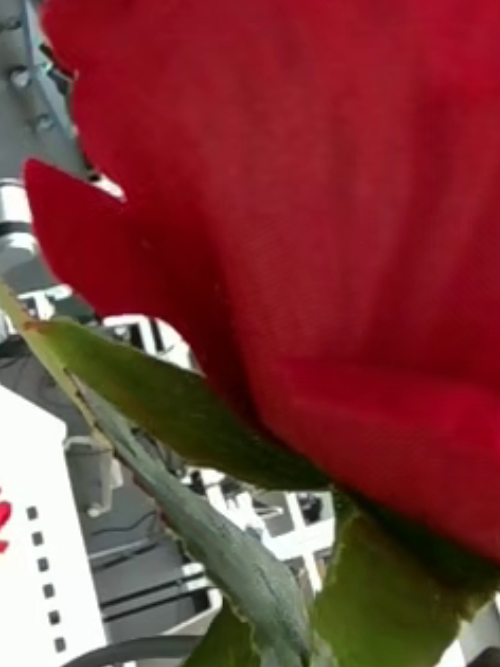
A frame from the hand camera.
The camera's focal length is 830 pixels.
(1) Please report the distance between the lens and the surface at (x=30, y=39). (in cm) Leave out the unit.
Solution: 552.1
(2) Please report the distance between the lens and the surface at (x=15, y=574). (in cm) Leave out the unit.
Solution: 78.5
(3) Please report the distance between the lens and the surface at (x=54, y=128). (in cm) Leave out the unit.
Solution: 577.4
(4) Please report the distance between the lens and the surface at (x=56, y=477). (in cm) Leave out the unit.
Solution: 81.1
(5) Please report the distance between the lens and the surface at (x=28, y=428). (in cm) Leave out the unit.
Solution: 78.0
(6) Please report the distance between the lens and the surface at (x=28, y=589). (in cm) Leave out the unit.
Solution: 78.0
